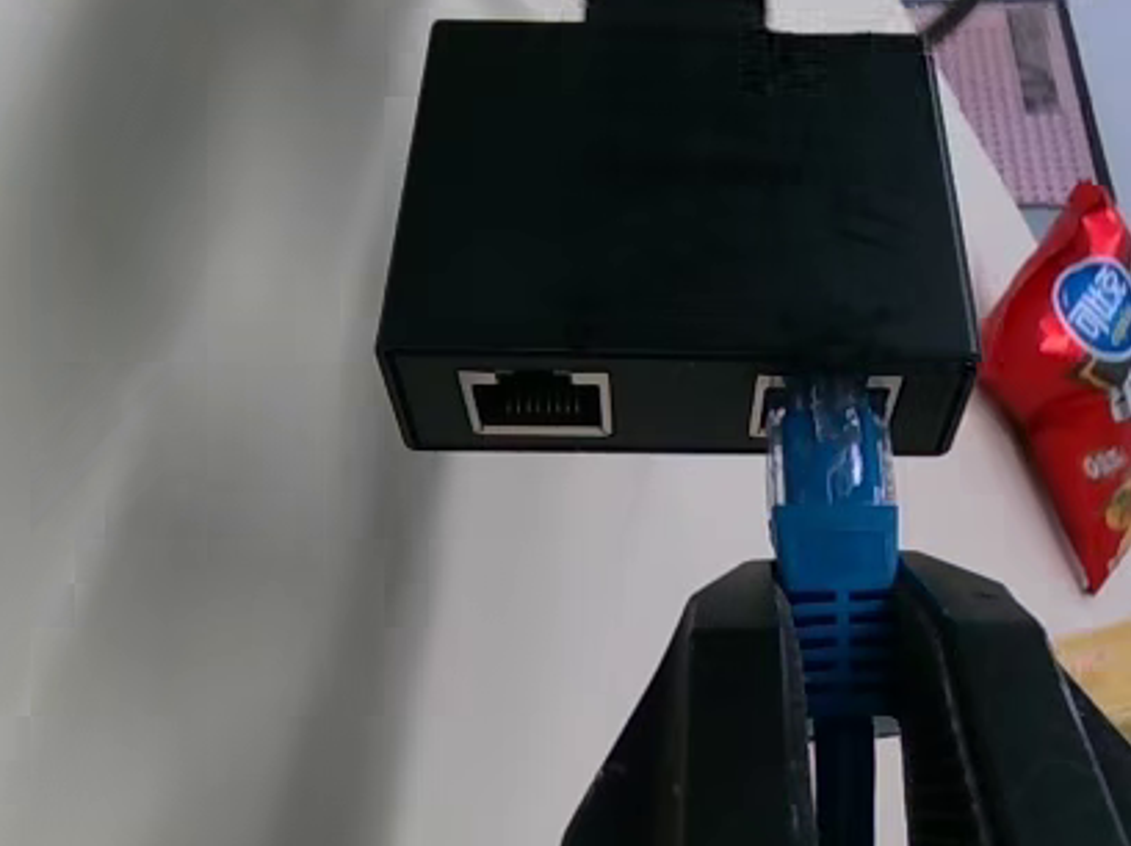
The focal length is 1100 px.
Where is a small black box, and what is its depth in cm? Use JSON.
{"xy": [678, 236], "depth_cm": 11.6}
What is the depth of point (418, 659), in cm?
19.3
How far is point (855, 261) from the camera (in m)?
0.115
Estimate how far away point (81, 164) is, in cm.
16.6
